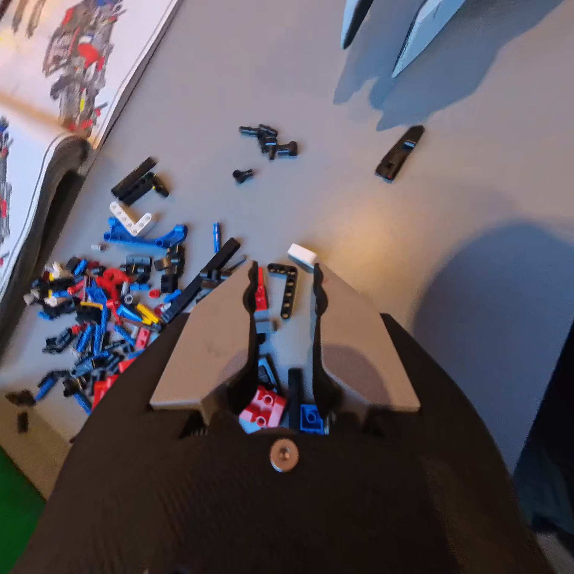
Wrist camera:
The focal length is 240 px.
What's the distance between point x=366, y=334 and the black L-shaped beam at x=287, y=287? Give it in cm.
Answer: 9.8 cm
From where this photo was taken, how far away is point x=210, y=97? Give it in cm.
Answer: 21.1 cm
Is the black L-shaped beam at x=287, y=287 less than 40 cm away from where the picture was taken?
Answer: yes
Estimate how far point x=350, y=163 lies from the white brick at x=302, y=253 in the physical scene. Give it in cm.
Answer: 8.1 cm
i need the depth for point x=366, y=334
Give it in cm.
Answer: 8.4 cm
I'd like the distance from the camera to the white brick at x=302, y=253. Give it in cm.
Answer: 17.4 cm
Please report the distance between the lens and point x=340, y=311. Give it in cm.
Answer: 9.4 cm
